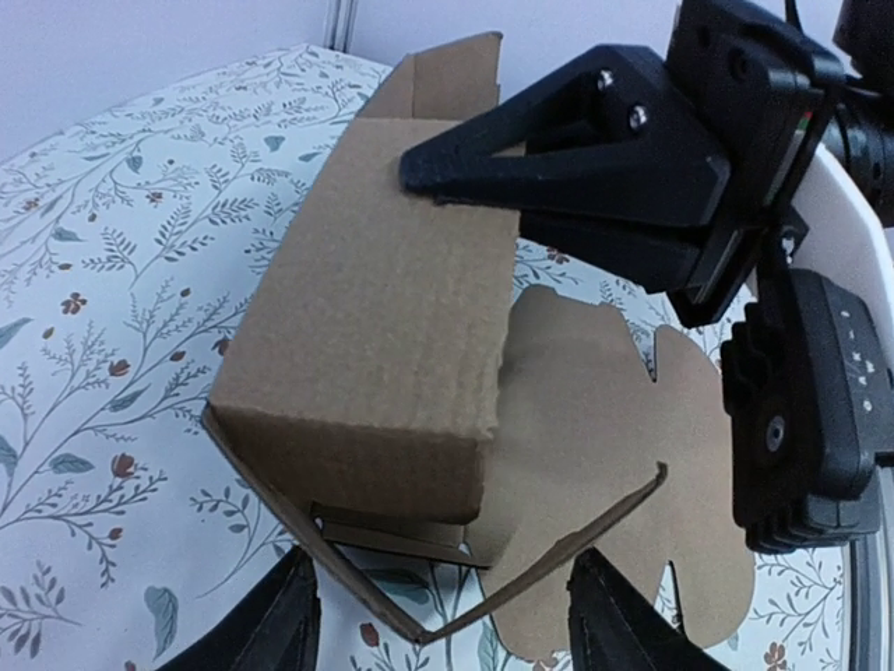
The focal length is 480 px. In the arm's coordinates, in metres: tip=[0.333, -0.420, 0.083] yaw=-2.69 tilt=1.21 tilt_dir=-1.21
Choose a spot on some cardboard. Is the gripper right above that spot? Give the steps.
Cardboard: pixel (588, 420)
Where the gripper would land: (394, 625)
Gap right in the picture ~ 0.096 m
Gap up in the picture ~ 0.104 m
Picture right, in the arm's axes = (cos(yaw), sin(yaw)) = (cos(-2.69), sin(-2.69)) = (-0.900, -0.436)
Picture up, in the arm's axes = (-sin(yaw), cos(yaw)) = (0.436, -0.900)
Move = gap right * picture right + gap up * picture up = 0.096 * (-0.900, -0.436) + 0.104 * (0.436, -0.900) = (-0.041, -0.135) m
Goal = tip + move = (0.333, -0.420) + (-0.041, -0.135) = (0.292, -0.555) m
Distance to move = sqrt((-0.041)**2 + (-0.135)**2) = 0.141 m
Lined up (within 0.02 m)? 0.141 >= 0.02, so no
